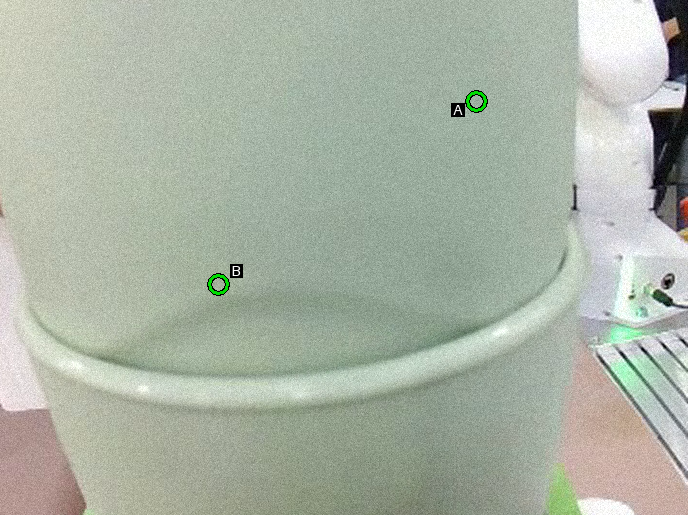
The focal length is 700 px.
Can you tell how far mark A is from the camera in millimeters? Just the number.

63

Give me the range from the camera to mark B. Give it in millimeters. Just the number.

64

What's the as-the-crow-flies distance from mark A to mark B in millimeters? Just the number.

29

